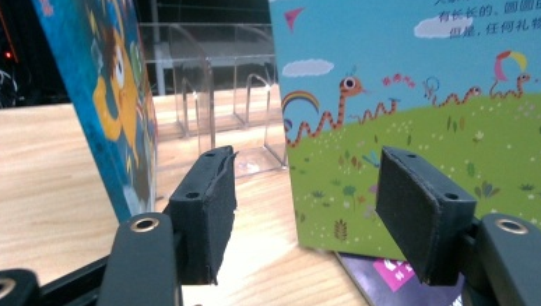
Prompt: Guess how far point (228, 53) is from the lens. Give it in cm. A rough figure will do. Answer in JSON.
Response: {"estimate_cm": 36}

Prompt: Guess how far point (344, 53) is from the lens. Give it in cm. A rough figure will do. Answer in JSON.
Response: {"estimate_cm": 18}

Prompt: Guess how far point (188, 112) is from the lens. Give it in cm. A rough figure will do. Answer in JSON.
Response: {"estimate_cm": 41}

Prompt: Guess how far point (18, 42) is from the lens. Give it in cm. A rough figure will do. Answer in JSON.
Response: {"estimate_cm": 151}

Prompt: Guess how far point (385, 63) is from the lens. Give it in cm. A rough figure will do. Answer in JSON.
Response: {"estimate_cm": 18}

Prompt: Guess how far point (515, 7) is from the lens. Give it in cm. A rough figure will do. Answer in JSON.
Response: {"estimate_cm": 15}

